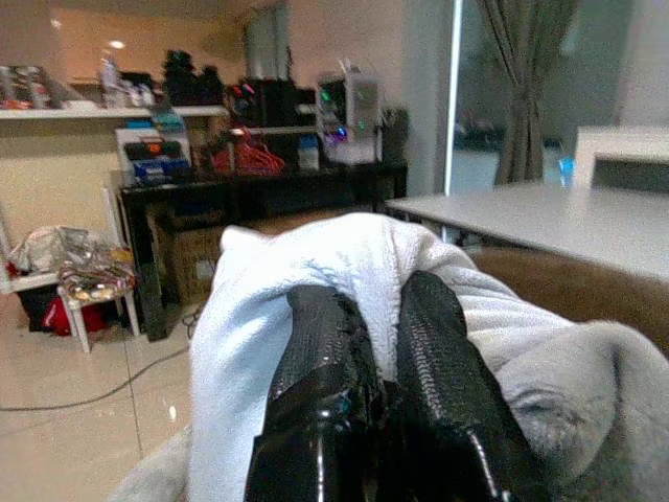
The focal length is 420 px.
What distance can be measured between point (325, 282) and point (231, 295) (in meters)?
0.032

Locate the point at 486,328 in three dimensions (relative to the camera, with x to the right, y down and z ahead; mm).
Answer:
(35, 19, 96)

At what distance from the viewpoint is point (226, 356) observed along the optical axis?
0.345 feet

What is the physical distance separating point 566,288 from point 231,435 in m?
0.636

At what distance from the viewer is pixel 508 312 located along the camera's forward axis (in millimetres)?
108

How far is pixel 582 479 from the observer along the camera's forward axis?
0.206 feet

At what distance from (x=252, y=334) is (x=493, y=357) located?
0.178ft

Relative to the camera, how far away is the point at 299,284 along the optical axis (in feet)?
0.303

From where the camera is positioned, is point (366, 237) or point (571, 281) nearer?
point (366, 237)

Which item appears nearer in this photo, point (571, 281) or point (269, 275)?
point (269, 275)

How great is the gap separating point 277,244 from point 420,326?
2.12 inches

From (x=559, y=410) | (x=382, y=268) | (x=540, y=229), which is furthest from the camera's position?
(x=540, y=229)

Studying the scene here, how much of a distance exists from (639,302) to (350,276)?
612mm

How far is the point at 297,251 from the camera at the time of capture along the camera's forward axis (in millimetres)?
101

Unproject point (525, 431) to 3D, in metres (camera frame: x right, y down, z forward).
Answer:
(0.029, 0.028, 0.063)

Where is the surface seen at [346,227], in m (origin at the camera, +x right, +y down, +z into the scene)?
(0.003, -0.004, 0.101)

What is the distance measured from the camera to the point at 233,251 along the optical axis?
0.458 ft

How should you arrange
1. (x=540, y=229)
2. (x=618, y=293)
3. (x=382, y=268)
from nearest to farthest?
(x=382, y=268) → (x=618, y=293) → (x=540, y=229)

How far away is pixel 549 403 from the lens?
0.063 meters

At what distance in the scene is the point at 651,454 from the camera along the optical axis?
2.59 inches

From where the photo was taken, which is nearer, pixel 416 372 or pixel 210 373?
pixel 416 372

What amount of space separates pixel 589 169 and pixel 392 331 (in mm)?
1428

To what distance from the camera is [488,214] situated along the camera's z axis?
3.206 feet
